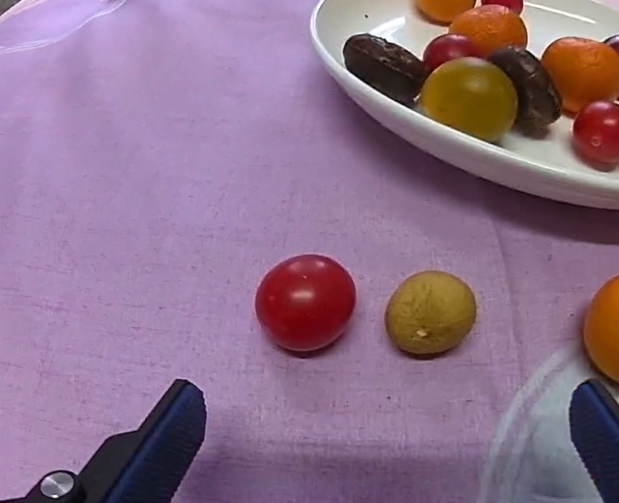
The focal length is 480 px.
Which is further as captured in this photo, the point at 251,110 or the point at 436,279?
the point at 251,110

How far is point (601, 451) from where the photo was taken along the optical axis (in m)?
0.08

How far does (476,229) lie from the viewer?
175 mm

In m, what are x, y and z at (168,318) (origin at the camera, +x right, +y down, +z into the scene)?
(-0.049, 0.023, 0.158)

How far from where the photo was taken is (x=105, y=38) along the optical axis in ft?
0.96

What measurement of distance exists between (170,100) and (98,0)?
23.3 cm

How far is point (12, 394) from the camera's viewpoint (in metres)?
0.14

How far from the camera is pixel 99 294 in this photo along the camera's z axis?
0.539ft

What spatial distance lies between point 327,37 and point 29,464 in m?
0.22

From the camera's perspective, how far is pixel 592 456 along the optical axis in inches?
3.45

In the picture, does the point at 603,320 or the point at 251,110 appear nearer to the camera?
the point at 603,320

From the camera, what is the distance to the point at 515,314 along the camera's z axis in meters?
0.15

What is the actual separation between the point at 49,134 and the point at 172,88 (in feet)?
0.24

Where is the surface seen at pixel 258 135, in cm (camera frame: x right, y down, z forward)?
(-2.5, -5.4, 21.7)

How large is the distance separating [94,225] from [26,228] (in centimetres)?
3.6

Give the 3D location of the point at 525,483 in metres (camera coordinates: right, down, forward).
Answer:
(0.060, 0.067, 0.116)

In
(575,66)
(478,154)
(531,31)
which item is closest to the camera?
(478,154)

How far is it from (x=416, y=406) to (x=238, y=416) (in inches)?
2.10

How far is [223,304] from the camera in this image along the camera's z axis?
6.34 inches

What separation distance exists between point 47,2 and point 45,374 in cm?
37.7

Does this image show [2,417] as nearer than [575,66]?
Yes

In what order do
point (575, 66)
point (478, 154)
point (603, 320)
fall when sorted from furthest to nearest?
point (575, 66)
point (478, 154)
point (603, 320)

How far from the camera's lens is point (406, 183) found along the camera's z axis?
0.635ft
